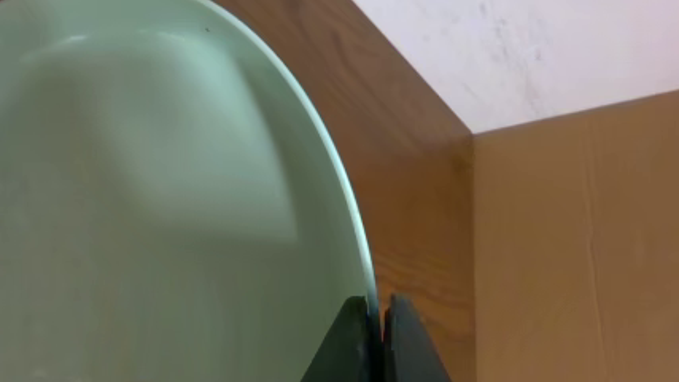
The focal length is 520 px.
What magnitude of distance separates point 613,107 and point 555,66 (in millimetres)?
131

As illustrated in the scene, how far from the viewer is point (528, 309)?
716 mm

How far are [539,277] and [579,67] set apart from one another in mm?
297

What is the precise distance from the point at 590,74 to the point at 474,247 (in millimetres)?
305

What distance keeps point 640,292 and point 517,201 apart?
0.208m

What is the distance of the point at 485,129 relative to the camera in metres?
0.848

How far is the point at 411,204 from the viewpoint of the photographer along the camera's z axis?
0.645 metres

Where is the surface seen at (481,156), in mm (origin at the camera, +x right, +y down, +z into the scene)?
(234, -57, 839)

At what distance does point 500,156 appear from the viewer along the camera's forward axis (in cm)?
81.7

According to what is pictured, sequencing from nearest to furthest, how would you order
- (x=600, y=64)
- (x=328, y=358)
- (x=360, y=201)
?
(x=328, y=358)
(x=360, y=201)
(x=600, y=64)

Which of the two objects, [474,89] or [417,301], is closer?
[417,301]

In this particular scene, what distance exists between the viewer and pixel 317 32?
1.772 ft

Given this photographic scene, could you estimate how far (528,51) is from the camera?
0.659 metres

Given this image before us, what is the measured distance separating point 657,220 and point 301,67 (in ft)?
1.644

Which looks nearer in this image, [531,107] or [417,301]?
[417,301]

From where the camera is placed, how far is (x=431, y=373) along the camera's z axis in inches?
2.65

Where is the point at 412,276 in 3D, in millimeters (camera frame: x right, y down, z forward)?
(88, 100, 619)

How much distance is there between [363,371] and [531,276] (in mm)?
718

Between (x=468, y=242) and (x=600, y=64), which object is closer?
(x=600, y=64)

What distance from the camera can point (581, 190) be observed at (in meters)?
0.723

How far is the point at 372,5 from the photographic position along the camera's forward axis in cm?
61.6

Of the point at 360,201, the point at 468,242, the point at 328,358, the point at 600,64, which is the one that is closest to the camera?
the point at 328,358

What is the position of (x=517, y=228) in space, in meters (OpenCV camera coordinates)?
(0.267, 0.056, 0.762)
